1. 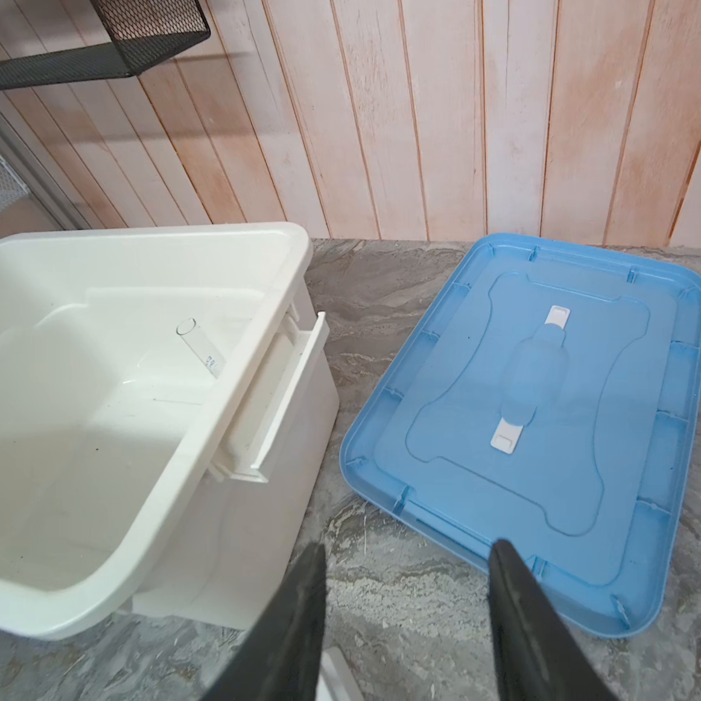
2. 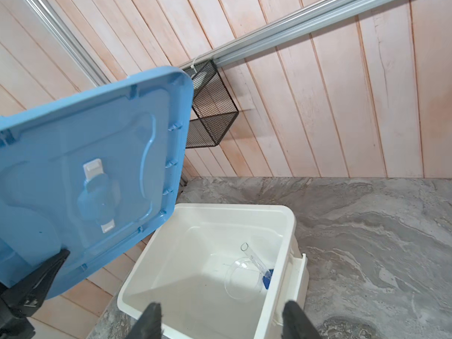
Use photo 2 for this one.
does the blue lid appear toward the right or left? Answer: Left
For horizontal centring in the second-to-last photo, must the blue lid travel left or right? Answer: Left
